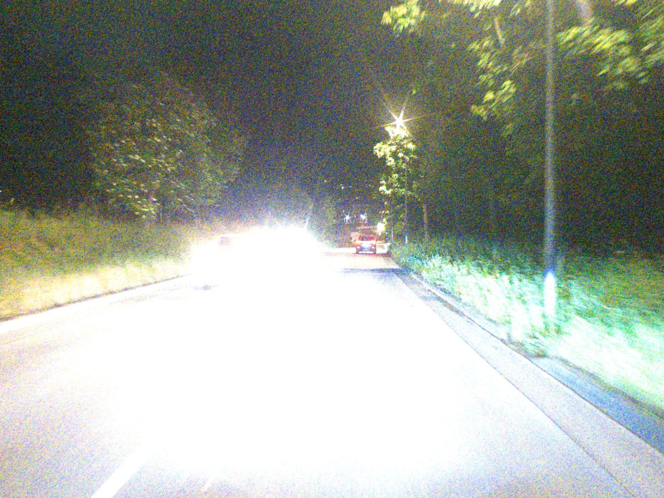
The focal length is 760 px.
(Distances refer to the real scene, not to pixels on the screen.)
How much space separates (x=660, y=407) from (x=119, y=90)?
2529 centimetres

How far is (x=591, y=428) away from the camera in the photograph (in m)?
6.19

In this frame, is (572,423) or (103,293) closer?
(572,423)

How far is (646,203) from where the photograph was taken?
2600 cm

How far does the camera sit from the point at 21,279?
1341cm

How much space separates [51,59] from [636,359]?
191ft

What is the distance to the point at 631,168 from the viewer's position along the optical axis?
2547cm

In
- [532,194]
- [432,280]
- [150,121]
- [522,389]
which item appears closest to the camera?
[522,389]

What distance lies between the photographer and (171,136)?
27.6 metres

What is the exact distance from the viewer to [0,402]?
7094 mm

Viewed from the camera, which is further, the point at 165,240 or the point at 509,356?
the point at 165,240

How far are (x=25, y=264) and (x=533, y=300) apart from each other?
9.94 meters

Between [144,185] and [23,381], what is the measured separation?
746 inches

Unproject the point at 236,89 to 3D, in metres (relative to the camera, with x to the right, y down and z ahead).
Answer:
(-4.28, -6.84, 34.28)

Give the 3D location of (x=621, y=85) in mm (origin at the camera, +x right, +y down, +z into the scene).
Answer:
(5869, -3153, 15112)

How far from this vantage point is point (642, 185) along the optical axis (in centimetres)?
2588

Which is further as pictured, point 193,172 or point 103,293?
point 193,172

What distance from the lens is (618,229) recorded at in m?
29.0

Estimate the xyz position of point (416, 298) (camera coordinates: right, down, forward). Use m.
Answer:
(2.12, 1.18, 18.91)

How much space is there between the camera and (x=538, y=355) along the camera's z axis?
31.8ft

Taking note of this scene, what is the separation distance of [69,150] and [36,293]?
4458 cm

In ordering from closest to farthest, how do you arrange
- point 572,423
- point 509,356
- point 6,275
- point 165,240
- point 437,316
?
point 572,423 < point 509,356 < point 6,275 < point 437,316 < point 165,240

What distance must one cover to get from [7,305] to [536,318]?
8228mm
